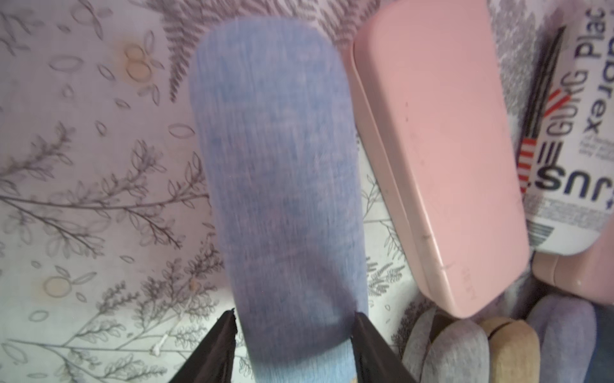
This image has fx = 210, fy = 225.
**Question:** Can you tell me how I should move the hand, sideways, vertically and forward or back, to get to the pink case seen at (421,57)?
A) 5.3 cm to the right, then 9.7 cm up, then 4.8 cm forward
B) 5.3 cm to the left, then 9.7 cm up, then 4.8 cm forward
C) 5.3 cm to the right, then 9.7 cm down, then 4.8 cm forward
D) 5.3 cm to the left, then 9.7 cm down, then 4.8 cm forward
**Answer:** A

